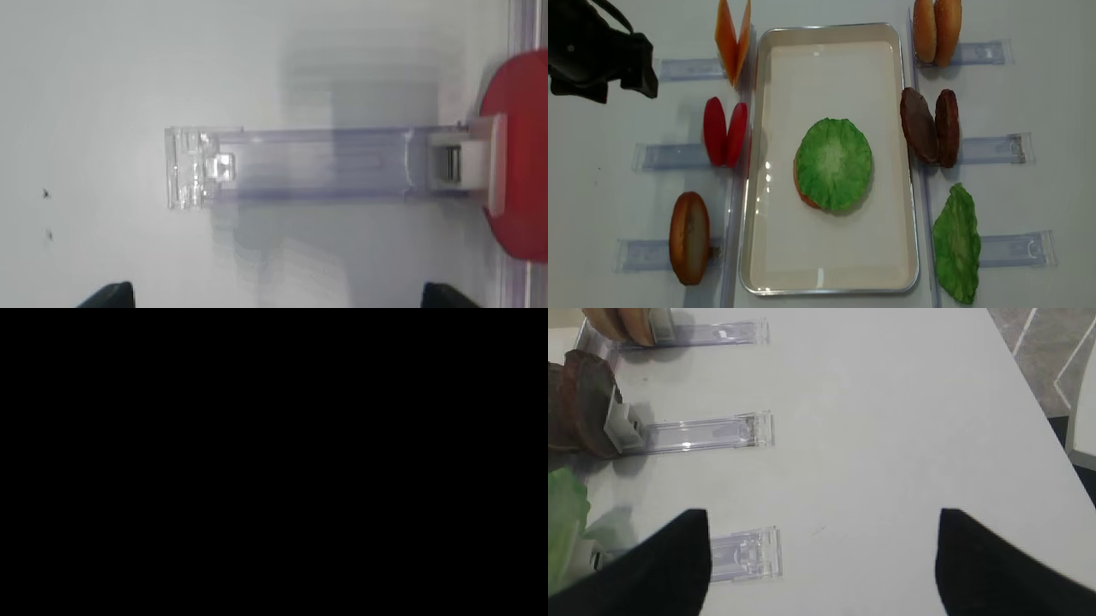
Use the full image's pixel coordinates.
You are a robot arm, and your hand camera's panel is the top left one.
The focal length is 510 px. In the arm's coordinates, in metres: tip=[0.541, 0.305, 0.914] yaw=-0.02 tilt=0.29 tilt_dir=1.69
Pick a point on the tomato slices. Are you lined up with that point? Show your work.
Tomato slices: at (547, 156)
Spot straight below the gripper: (282, 216)
Gap right in the image ≈ 0.093 m
Gap up in the image ≈ 0.032 m
Image right, in the arm's axes = (cos(yaw), sin(yaw)) = (cos(-0.02), sin(-0.02)) = (1.000, -0.020)
Image up, in the arm's axes = (-sin(yaw), cos(yaw)) = (0.020, 1.000)
Move = gap right × image right + gap up × image up = 0.093 × (1.000, -0.020) + 0.032 × (0.020, 1.000) = (0.094, 0.030) m
New position = tip + move = (0.541, 0.305) + (0.094, 0.030) = (0.635, 0.335) m
Distance to move = √(0.094² + 0.030²) = 0.099 m
Lined up (within 0.02 m)? 0.099 ≥ 0.02, so no
